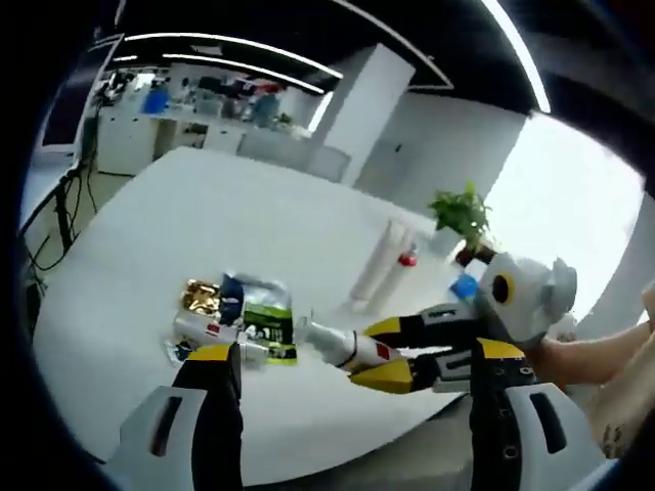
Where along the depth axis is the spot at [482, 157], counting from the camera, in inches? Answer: Its depth is about 83.3 inches.
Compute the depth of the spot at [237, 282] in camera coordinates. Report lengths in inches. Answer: About 12.2 inches from the camera.
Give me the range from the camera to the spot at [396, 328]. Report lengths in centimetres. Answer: I'd say 18.4 centimetres.
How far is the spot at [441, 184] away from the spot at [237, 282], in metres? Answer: Estimated: 2.807 metres.
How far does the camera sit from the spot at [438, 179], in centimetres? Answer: Estimated at 259.3 centimetres.
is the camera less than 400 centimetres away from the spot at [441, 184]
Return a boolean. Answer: True
